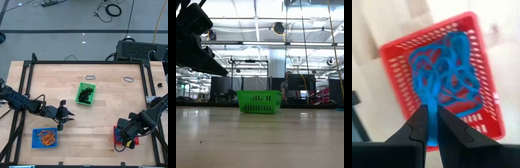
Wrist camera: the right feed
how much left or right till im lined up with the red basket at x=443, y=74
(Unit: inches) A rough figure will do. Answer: Right by 1 inch.
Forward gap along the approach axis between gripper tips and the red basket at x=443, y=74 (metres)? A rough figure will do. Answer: 0.10 metres.
